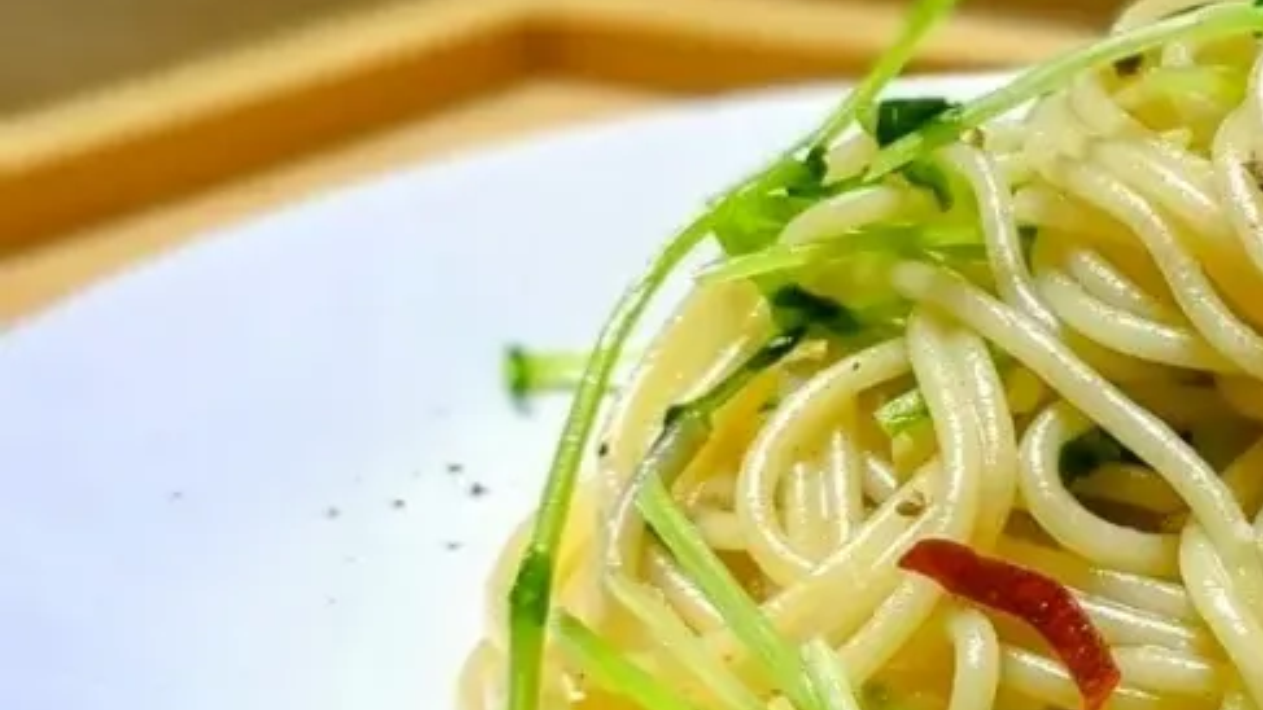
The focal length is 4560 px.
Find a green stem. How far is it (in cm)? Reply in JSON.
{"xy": [649, 291], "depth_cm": 27.5}
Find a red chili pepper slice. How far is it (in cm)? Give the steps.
Location: (1025, 607)
Edge pixels: (919, 540), (1121, 680)
Apparent size = sqrt((1121 - 919)**2 + (680 - 540)**2) = 246 px
Actual size ~ 1.4 cm
Distance from the camera = focal length * actual size / apparent size = 4560 * 1.4 / 246 = 26.0 cm
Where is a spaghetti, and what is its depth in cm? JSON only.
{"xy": [1209, 514], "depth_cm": 26.4}
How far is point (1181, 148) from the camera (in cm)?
27.8
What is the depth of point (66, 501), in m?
0.27
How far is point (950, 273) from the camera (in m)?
0.27
